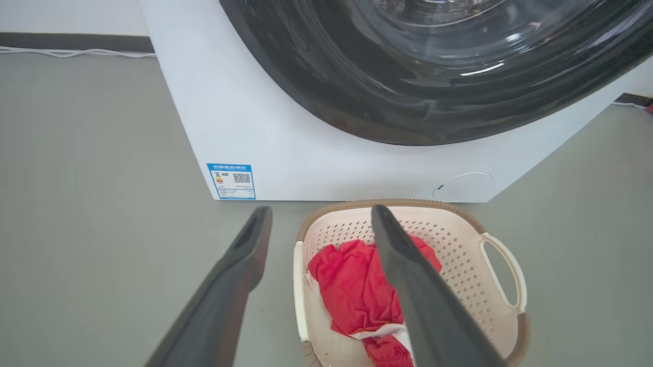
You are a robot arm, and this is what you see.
Query: Estimate depth: the point at (557, 263). (in centimeters)
Result: Roughly 59.8 centimeters.
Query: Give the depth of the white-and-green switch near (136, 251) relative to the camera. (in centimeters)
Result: I can't spot any white-and-green switch.
Query: Is the point at (59, 138) more remote from the camera than the point at (378, 296)? Return a boolean.
Result: true
Query: Tell me how far into the scene the basket near (458, 250) sits, measured from the camera. (in centimeters)
Result: Approximately 42.3 centimeters.
